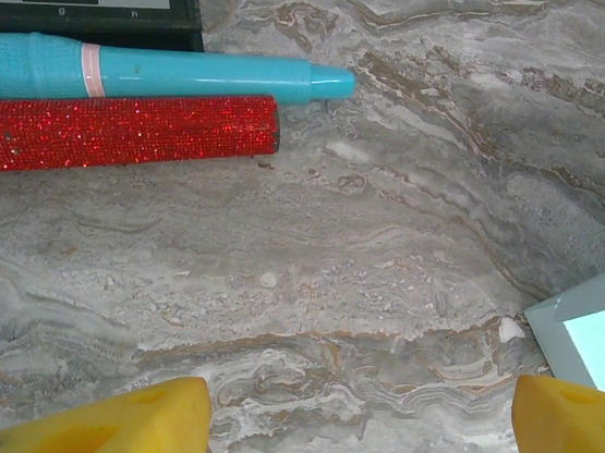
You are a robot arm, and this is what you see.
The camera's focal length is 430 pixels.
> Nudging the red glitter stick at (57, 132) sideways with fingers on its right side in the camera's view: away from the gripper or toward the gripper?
away from the gripper
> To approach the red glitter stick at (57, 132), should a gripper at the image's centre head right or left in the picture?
left
